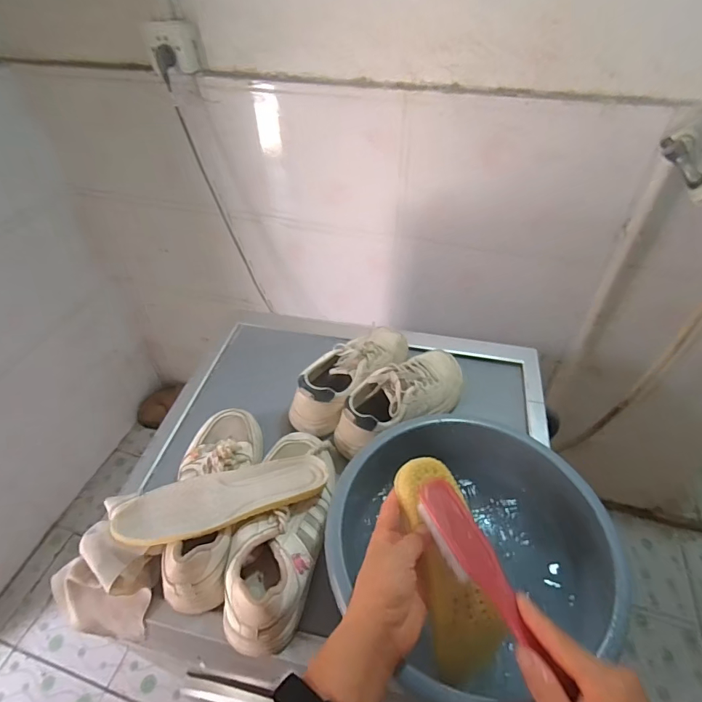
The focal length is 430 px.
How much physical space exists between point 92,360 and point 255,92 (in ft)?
3.418

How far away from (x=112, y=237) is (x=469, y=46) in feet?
3.673

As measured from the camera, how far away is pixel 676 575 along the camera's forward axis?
1.292 m

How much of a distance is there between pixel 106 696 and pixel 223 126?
1.413 m

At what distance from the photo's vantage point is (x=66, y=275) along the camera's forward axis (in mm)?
1268

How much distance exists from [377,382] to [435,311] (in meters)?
0.523

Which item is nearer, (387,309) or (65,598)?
(65,598)

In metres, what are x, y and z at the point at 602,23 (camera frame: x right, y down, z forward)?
(0.398, -0.518, 0.678)

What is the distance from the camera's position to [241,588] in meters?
0.429

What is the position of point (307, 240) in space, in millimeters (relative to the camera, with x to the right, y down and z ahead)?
(-113, -284, 1100)

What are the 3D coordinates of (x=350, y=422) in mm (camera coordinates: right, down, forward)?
(0, 97, 582)

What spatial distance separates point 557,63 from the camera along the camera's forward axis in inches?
28.96

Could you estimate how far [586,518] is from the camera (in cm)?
47.0

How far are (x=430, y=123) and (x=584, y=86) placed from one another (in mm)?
266

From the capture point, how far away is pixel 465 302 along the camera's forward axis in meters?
1.066

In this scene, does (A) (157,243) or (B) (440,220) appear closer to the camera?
(B) (440,220)

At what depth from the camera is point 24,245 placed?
115.1cm

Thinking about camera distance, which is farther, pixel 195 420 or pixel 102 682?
pixel 102 682

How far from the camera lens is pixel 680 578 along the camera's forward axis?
4.224ft

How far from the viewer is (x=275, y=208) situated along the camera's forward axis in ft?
3.516

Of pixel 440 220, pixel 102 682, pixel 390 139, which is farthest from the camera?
pixel 102 682

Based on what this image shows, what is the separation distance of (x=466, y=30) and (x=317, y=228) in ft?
1.655

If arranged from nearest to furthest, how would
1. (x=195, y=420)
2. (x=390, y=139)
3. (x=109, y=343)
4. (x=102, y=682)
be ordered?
(x=195, y=420), (x=390, y=139), (x=102, y=682), (x=109, y=343)
